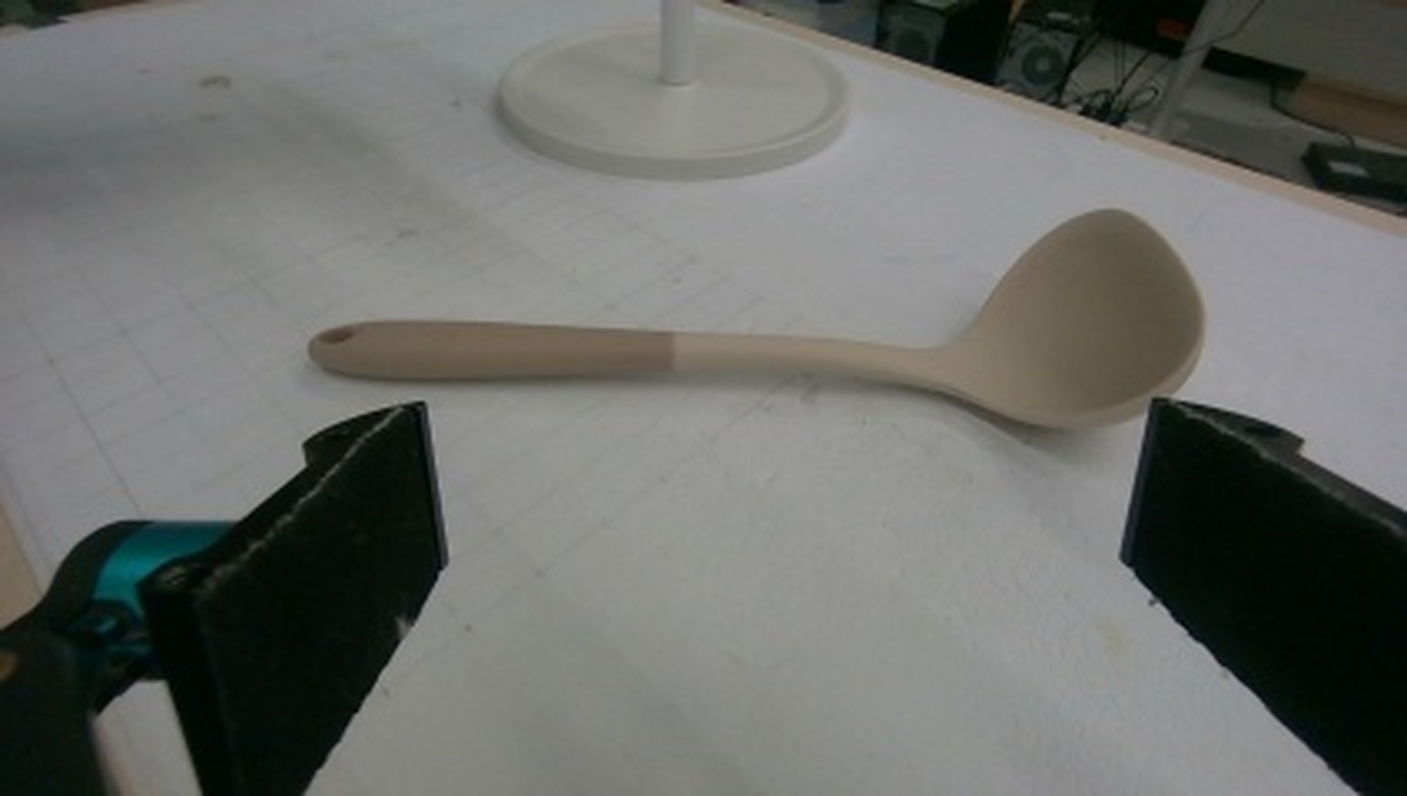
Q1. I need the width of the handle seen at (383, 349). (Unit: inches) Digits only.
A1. 0.7

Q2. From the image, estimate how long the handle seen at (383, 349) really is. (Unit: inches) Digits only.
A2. 5.0

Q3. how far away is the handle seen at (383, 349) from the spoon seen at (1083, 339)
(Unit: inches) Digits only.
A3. 9.4

